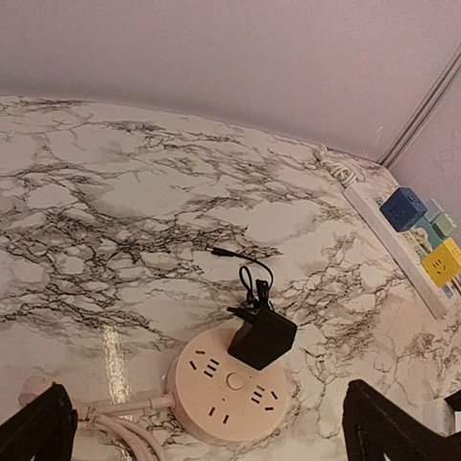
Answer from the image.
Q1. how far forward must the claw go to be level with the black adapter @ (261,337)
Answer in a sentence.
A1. The approach depth from the fingertips to the black adapter @ (261,337) is about 0.119 metres.

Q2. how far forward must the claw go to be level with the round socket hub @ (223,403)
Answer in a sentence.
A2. The approach depth from the fingertips to the round socket hub @ (223,403) is about 0.092 metres.

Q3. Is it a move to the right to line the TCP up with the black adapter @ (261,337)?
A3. Yep

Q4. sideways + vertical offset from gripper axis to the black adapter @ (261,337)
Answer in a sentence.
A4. To center the black adapter @ (261,337) on the tool axis, the gripper moves 0.041 metres right and 0.080 metres down.

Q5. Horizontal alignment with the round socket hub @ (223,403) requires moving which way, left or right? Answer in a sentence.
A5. The side of the gripper that the round socket hub @ (223,403) is on is the right.

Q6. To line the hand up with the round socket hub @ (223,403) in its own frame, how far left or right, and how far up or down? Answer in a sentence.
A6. The in-plane displacement from the gripper axis to the round socket hub @ (223,403) amounts to 0.013 metres right and 0.126 metres down.

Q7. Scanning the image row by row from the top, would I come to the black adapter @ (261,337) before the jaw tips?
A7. Yep.

